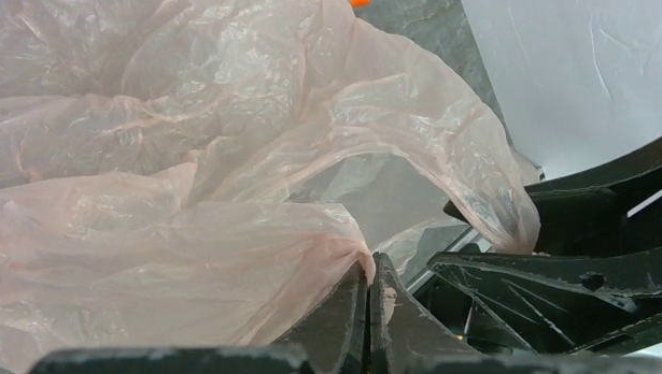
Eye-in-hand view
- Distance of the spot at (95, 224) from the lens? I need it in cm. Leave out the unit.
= 24.1
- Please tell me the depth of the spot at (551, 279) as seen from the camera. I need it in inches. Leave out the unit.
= 7.7
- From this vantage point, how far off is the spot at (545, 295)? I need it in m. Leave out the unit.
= 0.207
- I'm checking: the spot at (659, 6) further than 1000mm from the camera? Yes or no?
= No.
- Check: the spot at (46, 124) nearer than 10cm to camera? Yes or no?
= No.
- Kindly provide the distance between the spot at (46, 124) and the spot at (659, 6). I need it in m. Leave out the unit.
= 0.604
